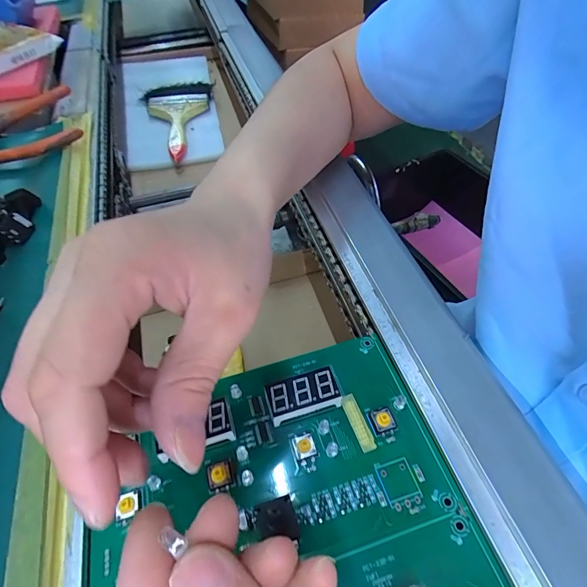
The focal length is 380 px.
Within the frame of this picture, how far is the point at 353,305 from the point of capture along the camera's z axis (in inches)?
10.12

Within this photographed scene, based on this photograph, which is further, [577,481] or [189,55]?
[189,55]

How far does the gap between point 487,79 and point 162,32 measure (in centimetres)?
80.1

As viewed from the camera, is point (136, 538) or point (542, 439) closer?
point (136, 538)

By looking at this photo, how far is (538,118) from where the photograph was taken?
185 mm

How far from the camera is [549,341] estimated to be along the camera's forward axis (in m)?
0.209

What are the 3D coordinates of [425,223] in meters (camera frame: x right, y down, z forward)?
(0.149, -0.080, 0.429)

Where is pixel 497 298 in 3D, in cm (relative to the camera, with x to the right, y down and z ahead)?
(11.7, 0.3, 21.9)

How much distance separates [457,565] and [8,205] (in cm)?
36.3

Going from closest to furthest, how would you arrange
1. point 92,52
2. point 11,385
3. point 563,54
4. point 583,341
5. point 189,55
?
1. point 11,385
2. point 563,54
3. point 583,341
4. point 92,52
5. point 189,55

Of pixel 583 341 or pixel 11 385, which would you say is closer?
pixel 11 385

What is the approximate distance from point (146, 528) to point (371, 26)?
30.9 cm

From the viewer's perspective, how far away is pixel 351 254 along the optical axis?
27.0 centimetres

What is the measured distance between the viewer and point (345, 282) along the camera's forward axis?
26.8cm

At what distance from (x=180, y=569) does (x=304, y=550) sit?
79 millimetres

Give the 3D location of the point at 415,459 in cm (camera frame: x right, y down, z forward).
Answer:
(6.1, 8.3, 19.0)

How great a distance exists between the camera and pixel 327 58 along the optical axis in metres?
0.292

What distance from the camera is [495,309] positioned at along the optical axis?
22.2 cm

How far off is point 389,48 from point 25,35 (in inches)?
18.46

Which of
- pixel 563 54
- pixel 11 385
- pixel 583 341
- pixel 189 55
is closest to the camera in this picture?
pixel 11 385

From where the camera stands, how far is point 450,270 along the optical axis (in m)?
1.278

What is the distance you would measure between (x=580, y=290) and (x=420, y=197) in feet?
4.256

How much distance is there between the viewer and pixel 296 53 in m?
1.074
